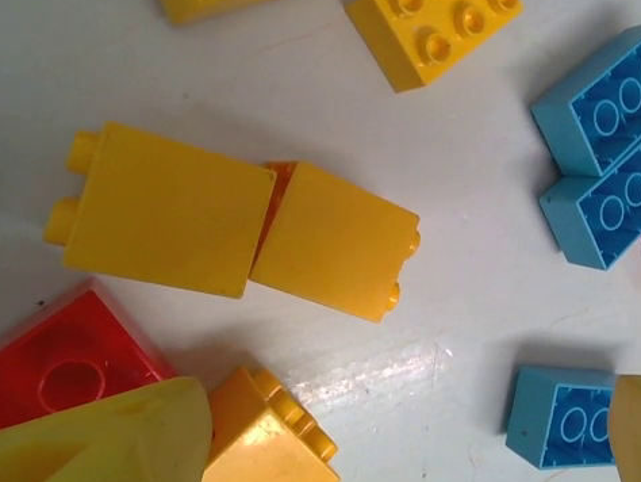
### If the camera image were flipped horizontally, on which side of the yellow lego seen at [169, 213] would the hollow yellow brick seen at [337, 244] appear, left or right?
left

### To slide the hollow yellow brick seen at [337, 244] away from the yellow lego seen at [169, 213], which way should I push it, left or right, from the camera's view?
right

